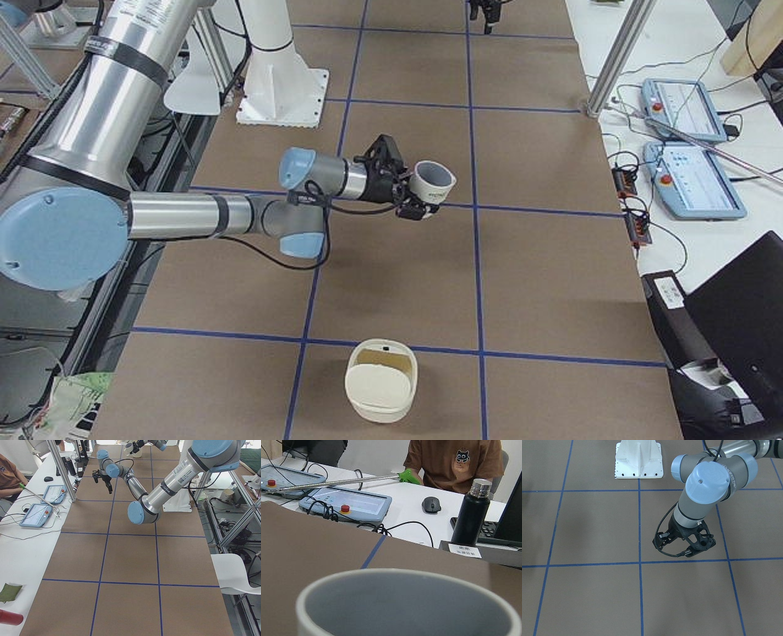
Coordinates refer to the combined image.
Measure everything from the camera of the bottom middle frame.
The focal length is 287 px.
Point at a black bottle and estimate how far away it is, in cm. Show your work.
Position in the image: (471, 520)
Opposite edges: (460, 508), (484, 517)
Apparent span = sqrt((484 - 460)^2 + (517 - 508)^2) = 26 px
Actual span: about 6.7 cm
Depth = focal length * actual span / apparent span = 287 * 6.7 / 26 = 74.0 cm
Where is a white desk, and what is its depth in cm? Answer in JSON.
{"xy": [417, 518], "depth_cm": 105.2}
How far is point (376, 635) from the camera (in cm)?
15.3
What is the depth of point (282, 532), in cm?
68.4
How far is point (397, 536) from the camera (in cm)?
92.9
